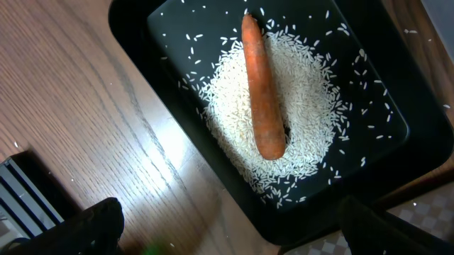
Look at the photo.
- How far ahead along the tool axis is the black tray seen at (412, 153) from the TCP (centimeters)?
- around 11.5 cm
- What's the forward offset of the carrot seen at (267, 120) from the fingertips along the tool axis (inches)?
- around 4.6 in
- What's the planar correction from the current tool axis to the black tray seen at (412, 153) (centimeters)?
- 17.7 cm to the right / 4.6 cm down
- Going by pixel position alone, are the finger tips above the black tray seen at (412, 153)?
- no
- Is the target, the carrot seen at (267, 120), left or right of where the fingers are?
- right
